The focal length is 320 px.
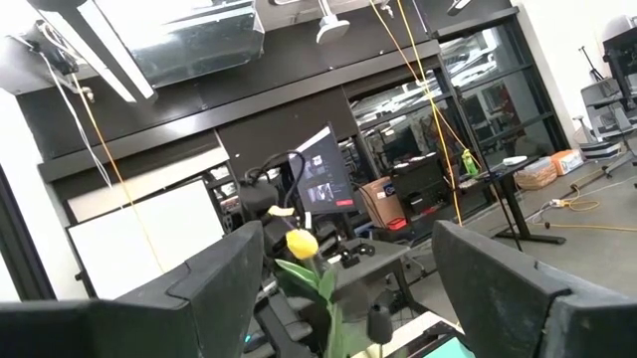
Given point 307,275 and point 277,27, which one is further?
point 277,27

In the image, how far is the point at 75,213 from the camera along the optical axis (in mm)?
3118

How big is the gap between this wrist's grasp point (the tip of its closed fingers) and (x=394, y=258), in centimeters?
110.1

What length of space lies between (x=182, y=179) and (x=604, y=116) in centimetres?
471.6

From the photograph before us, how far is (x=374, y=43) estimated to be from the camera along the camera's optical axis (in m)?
3.95

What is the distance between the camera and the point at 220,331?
0.232ft

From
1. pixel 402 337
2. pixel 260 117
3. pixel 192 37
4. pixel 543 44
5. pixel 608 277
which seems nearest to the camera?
pixel 402 337

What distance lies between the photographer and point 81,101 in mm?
3190

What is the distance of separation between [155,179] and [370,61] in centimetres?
277.7

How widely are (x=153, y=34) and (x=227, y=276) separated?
295.4 cm

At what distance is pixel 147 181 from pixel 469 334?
371.9 cm

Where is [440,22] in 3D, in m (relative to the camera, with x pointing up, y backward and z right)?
(2.147, -4.419, 1.583)

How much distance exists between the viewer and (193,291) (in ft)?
0.20

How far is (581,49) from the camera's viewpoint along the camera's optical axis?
439.4 centimetres

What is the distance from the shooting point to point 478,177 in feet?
9.23

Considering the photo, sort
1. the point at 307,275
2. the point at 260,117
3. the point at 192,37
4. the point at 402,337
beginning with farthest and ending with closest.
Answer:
the point at 260,117 → the point at 192,37 → the point at 402,337 → the point at 307,275

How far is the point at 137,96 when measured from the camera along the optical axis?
7.490ft

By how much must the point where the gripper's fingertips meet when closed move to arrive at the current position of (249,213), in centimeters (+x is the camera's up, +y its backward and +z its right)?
(-3.5, -39.4, -12.8)

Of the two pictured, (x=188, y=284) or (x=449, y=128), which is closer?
(x=188, y=284)

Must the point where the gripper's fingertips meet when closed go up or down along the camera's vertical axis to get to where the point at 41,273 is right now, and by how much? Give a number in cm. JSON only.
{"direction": "down", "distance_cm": 15.8}

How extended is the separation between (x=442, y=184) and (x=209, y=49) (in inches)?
91.50

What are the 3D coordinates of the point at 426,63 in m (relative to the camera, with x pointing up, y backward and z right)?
(1.515, -4.229, 1.329)

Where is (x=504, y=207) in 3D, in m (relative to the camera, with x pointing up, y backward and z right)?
(-0.290, -3.250, 1.806)

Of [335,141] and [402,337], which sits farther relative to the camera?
[335,141]

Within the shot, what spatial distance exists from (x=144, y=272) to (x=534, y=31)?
5.93 meters

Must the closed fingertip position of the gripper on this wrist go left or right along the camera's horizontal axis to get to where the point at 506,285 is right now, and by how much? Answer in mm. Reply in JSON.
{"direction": "right", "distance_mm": 29}

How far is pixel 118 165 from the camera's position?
3252mm
